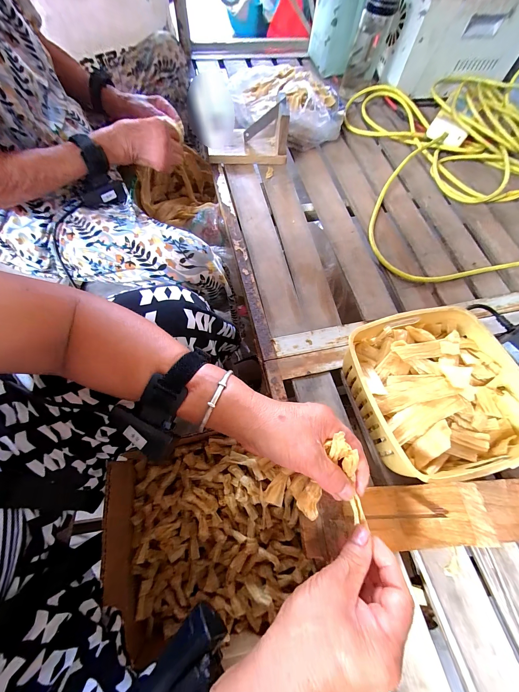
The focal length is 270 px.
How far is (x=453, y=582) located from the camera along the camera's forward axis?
0.920 ft

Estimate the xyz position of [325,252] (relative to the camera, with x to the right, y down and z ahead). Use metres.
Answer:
(0.189, -0.266, 0.764)

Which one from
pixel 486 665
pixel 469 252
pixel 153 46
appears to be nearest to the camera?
pixel 486 665

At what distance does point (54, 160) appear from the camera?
37.6cm

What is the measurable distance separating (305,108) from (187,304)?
518 millimetres

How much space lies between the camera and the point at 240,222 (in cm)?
49.7

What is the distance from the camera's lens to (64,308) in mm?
234

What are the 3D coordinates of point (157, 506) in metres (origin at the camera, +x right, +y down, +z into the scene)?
(-0.170, 0.269, 0.450)

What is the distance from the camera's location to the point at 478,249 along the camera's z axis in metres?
0.506

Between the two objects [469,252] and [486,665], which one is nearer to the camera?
[486,665]

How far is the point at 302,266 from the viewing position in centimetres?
46.7

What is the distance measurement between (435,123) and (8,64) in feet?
2.451

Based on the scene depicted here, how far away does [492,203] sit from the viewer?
0.539 m

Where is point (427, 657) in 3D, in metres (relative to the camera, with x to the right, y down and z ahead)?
(0.160, 0.297, 0.255)

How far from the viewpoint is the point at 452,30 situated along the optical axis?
57.8 cm

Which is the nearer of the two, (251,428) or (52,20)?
(251,428)

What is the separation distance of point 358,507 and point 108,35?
962 millimetres

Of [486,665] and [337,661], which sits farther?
[486,665]

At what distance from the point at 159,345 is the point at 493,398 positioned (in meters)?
0.372

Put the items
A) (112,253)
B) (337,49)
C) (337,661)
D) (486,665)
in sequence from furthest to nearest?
(337,49) > (112,253) > (486,665) > (337,661)

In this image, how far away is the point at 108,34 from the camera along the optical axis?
566 millimetres

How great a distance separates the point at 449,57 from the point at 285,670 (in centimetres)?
107.6

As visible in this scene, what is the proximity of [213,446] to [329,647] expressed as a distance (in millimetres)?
303
